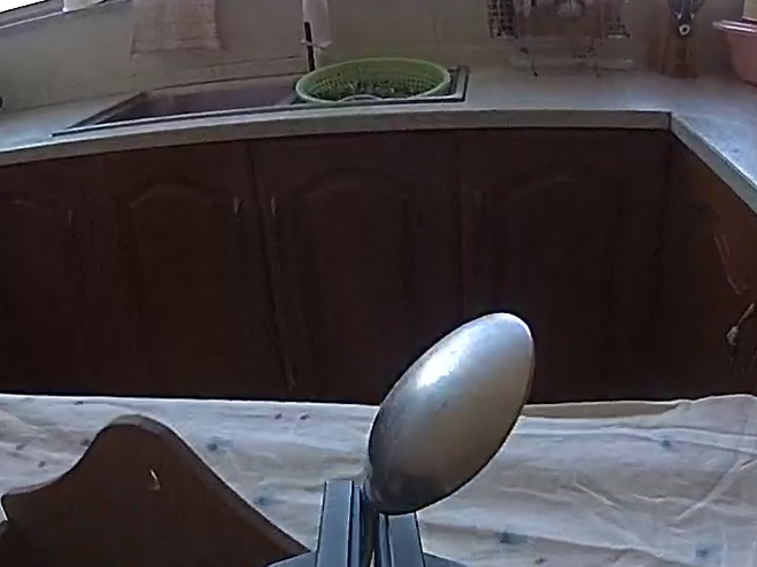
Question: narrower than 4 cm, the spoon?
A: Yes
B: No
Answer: A

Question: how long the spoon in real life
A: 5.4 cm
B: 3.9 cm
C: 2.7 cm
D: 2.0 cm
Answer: B

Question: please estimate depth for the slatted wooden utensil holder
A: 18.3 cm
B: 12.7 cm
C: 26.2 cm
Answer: A

